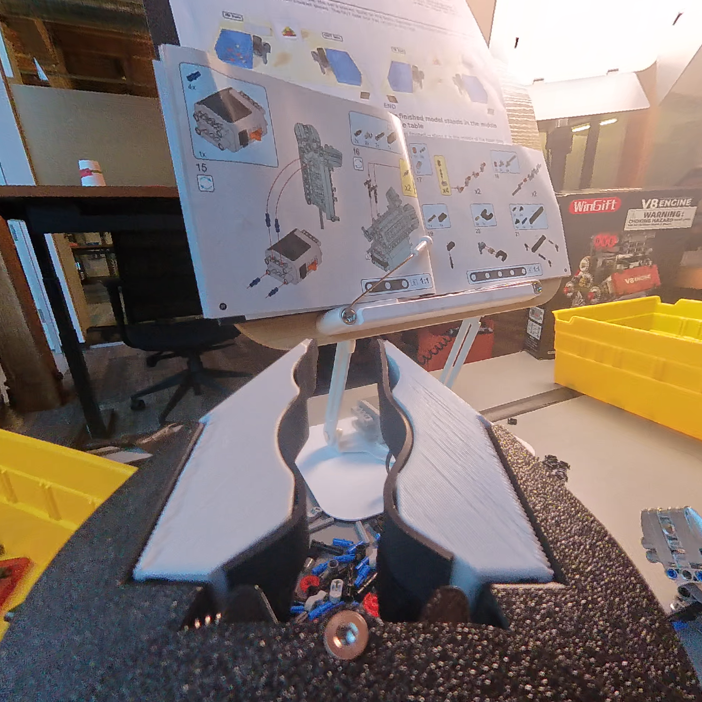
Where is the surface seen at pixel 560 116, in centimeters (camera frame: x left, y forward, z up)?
(-30.4, 59.8, 33.3)

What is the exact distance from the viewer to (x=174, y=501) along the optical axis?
73mm

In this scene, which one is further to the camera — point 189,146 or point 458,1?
point 458,1

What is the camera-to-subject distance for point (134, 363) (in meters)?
2.877

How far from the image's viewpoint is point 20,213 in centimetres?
141.9

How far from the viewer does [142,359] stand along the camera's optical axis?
9.764 feet

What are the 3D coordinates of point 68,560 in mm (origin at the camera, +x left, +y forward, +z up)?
(47, 62, -35)

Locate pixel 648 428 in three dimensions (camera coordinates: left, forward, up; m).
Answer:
(-0.329, 0.423, -0.088)

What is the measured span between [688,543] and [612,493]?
4.88 inches

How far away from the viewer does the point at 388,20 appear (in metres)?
0.348

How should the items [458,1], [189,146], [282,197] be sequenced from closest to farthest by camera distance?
1. [189,146]
2. [282,197]
3. [458,1]

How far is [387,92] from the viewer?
329 millimetres

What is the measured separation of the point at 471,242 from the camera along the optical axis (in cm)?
33.9

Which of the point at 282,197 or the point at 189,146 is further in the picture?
the point at 282,197

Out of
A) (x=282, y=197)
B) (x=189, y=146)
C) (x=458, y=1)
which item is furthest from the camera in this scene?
(x=458, y=1)

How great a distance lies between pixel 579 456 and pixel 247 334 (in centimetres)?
33.7

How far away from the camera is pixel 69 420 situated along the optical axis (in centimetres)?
199.2

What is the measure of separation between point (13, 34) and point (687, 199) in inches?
161.11

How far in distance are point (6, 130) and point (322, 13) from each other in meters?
3.402

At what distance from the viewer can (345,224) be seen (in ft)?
0.866

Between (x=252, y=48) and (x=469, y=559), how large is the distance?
13.13 inches

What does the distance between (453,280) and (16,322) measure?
7.869 feet
